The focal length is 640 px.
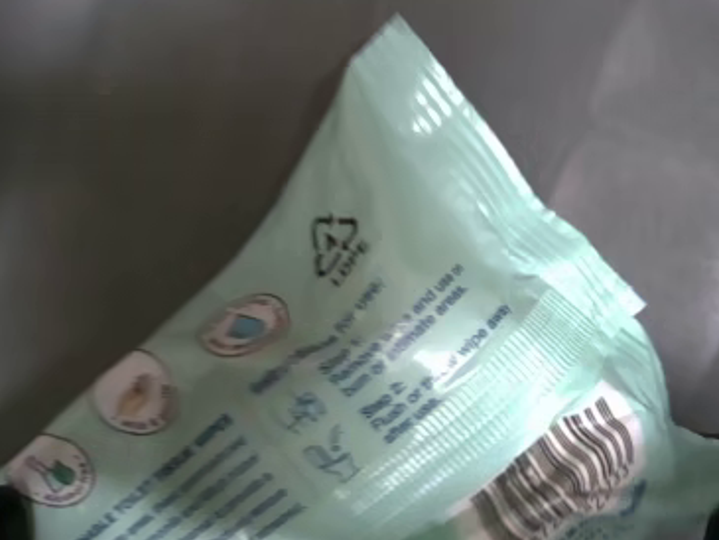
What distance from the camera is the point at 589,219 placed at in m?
0.102

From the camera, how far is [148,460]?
0.092 m

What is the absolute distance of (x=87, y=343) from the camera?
116mm

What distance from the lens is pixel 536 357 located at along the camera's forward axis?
0.087 meters

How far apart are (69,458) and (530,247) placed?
7.5cm

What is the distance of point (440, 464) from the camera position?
8.7 cm

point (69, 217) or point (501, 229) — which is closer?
point (501, 229)

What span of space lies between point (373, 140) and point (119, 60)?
0.161 feet

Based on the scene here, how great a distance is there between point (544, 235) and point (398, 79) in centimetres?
3.1

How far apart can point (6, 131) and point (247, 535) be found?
0.079 m

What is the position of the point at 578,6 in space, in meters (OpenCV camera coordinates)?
(0.033, -0.040, 0.099)

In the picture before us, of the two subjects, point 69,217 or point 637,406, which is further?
point 69,217

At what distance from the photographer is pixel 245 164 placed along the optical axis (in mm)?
108

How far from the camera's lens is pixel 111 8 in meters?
0.109

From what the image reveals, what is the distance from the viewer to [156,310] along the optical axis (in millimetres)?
113

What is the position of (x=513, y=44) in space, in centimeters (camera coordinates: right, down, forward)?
(2.4, -3.5, 10.1)

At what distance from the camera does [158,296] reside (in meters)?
0.113

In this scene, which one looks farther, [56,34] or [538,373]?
[56,34]

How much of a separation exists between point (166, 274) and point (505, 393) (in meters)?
0.062

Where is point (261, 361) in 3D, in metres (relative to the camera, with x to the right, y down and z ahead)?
(-0.014, 0.013, 0.091)
